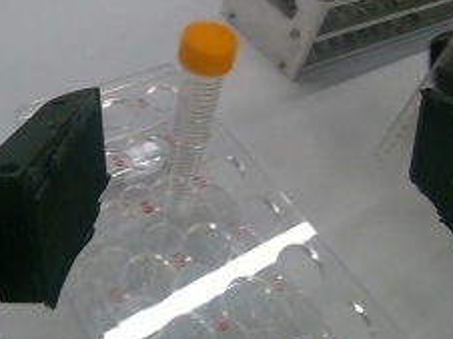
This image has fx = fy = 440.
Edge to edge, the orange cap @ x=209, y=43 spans two centimetres.
